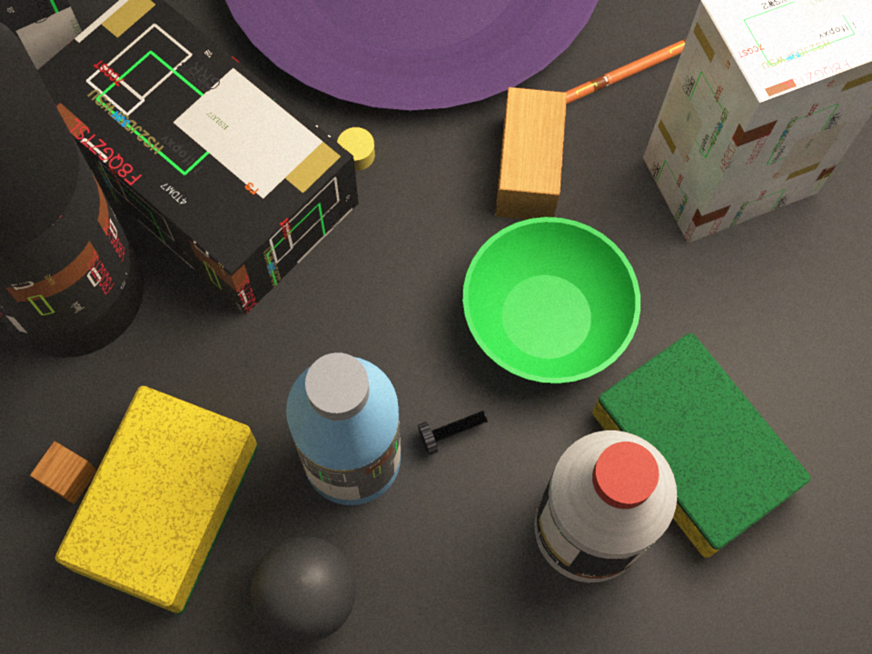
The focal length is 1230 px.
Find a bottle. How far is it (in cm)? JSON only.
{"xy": [345, 428], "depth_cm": 59.9}
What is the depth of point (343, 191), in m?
0.741
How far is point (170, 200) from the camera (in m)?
0.703
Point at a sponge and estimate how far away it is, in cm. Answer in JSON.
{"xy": [704, 441], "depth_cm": 69.4}
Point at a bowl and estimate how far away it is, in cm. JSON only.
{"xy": [551, 300], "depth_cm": 75.2}
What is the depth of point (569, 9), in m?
0.807
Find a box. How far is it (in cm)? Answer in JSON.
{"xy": [200, 147], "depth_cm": 71.5}
